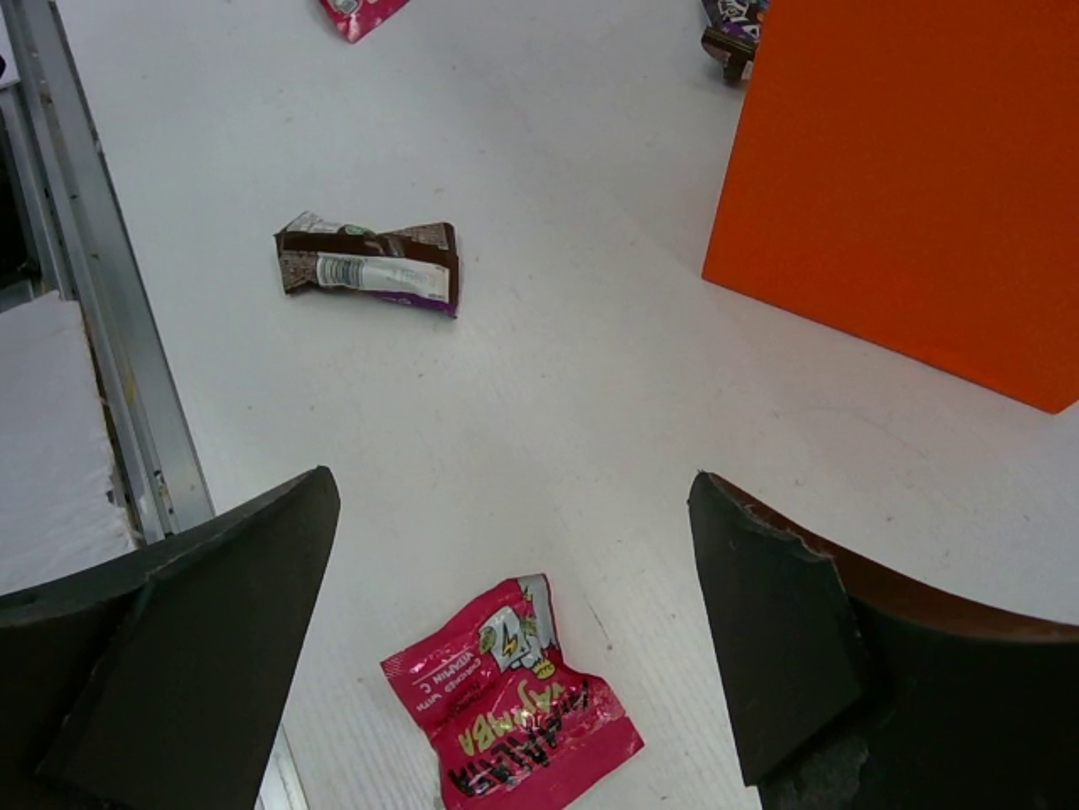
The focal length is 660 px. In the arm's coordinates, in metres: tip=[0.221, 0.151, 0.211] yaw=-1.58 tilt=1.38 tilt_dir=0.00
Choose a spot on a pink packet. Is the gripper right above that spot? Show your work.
Pink packet: pixel (526, 733)
Going straight down, the gripper lands at: (539, 631)
Gap right in the picture ≈ -0.005 m
Gap up in the picture ≈ -0.042 m
Picture right, in the arm's axes = (cos(yaw), sin(yaw)) = (cos(-1.58), sin(-1.58)) = (-0.009, -1.000)
Picture up, in the arm's axes = (-sin(yaw), cos(yaw)) = (1.000, -0.009)
Move = gap right × picture right + gap up × picture up = -0.005 × (-0.009, -1.000) + (-0.042) × (1.000, -0.009) = (-0.042, 0.005) m
Goal = tip + move = (0.221, 0.151) + (-0.042, 0.005) = (0.179, 0.156) m
Length of the move = √((-0.042)² + 0.005²) = 0.042 m
Lined up (within 0.02 m)? 0.042 ≥ 0.02, so no
